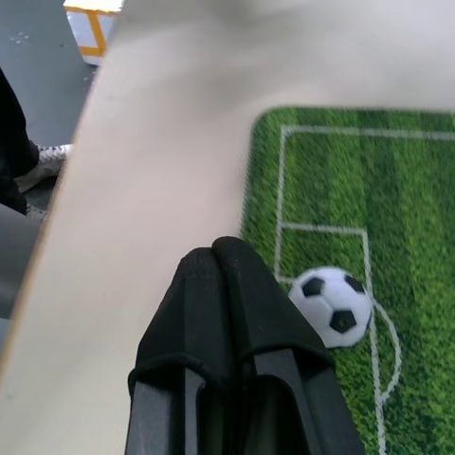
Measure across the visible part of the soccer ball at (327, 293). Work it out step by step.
True size: about 2.4 cm
Edge pixels: (310, 270), (360, 338)
Apparent size = sqrt((360 - 310)^2 + (338 - 270)^2) = 84 px
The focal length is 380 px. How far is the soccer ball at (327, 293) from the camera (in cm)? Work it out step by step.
Depth = focal length * true size / apparent size = 380 * 2.4 / 84 = 10.9 cm
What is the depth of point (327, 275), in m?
0.110
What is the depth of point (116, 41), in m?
0.201
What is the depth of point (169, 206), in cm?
14.4
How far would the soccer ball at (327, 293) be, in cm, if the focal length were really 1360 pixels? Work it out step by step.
Depth = focal length * true size / apparent size = 1360 * 2.4 / 84 = 38.9 cm
